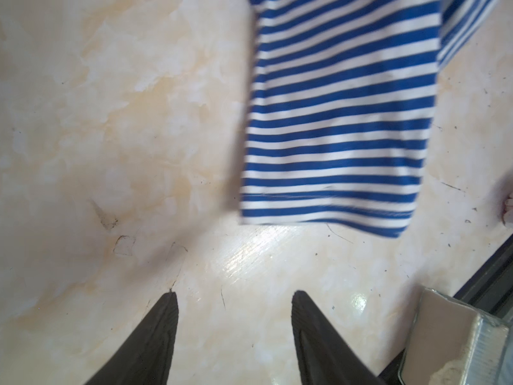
<question>how far from the striped cloth at (349, 59) are the gripper tips right now
(Unit: inches)</question>
<answer>The gap between the jaw tips and the striped cloth at (349, 59) is about 5.7 inches.</answer>
